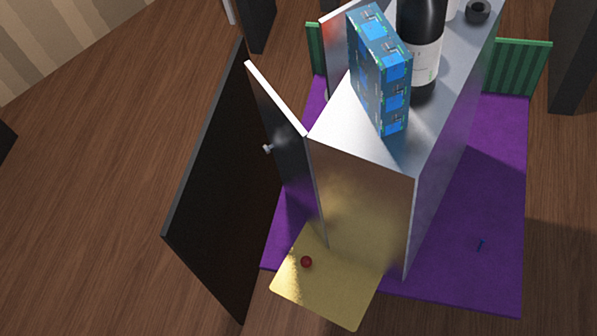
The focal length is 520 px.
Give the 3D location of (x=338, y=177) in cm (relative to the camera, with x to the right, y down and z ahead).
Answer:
(8.7, 2.0, 114.3)

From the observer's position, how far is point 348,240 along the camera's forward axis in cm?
144.1

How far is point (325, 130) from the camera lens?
1064 mm

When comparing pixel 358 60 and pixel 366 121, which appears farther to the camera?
pixel 366 121

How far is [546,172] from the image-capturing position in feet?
8.592

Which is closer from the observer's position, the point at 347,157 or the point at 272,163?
the point at 347,157

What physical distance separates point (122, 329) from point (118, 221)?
1.921ft

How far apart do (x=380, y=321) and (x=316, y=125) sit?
153.5 centimetres

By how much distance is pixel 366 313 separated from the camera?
93.67 inches

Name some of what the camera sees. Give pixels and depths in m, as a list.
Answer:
- box [379,69]: 0.870 m
- ball [306,261]: 1.542 m

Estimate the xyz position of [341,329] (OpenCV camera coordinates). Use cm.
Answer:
(19.4, 72.5, 235.9)

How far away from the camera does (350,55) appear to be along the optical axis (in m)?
1.024

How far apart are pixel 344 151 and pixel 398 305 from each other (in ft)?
5.056

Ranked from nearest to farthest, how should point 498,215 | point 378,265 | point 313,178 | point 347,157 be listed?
1. point 347,157
2. point 313,178
3. point 378,265
4. point 498,215

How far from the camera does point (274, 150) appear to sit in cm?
146.0

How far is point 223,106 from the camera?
1.808 meters

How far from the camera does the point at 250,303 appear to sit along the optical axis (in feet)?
8.115

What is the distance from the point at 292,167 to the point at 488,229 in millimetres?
640
